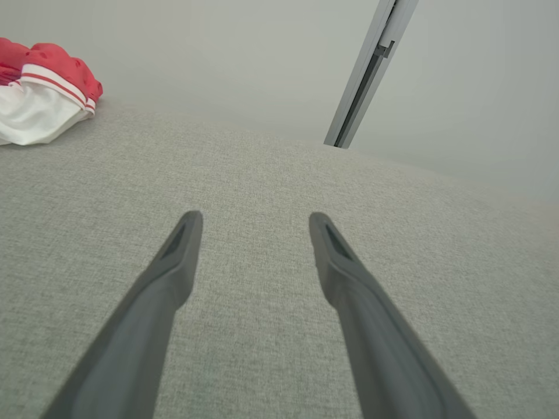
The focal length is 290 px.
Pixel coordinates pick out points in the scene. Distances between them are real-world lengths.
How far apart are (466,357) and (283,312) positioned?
0.126 m

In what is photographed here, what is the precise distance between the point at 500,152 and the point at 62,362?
0.958 metres

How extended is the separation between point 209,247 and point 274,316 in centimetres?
6.6

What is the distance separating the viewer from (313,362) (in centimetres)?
16.3

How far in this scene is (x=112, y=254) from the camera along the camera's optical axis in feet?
0.584

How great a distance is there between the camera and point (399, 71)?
2.081 feet

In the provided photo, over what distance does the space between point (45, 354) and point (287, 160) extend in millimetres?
275

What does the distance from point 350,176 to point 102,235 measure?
0.878ft

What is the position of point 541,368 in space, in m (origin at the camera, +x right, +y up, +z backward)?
(0.183, -0.112, -0.199)

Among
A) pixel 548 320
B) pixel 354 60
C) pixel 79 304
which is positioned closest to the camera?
pixel 79 304

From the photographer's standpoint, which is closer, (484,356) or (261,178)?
(484,356)

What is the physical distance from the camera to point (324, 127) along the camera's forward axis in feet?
2.296

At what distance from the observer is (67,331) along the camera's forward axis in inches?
5.54

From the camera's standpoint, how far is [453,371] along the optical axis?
0.592 ft

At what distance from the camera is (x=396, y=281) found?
22.3cm

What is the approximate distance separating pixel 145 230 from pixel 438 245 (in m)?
0.257

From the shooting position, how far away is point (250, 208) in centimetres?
24.5

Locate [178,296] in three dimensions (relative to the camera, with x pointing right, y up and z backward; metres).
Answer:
(-0.028, -0.024, -0.078)

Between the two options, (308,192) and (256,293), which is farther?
(308,192)

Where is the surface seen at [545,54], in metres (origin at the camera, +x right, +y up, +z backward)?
(0.588, 0.341, -0.609)

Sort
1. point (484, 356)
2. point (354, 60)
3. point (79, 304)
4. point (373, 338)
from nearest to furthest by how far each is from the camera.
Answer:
point (373, 338) < point (79, 304) < point (484, 356) < point (354, 60)

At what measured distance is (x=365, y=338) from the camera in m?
0.064

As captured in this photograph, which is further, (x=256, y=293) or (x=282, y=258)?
(x=282, y=258)
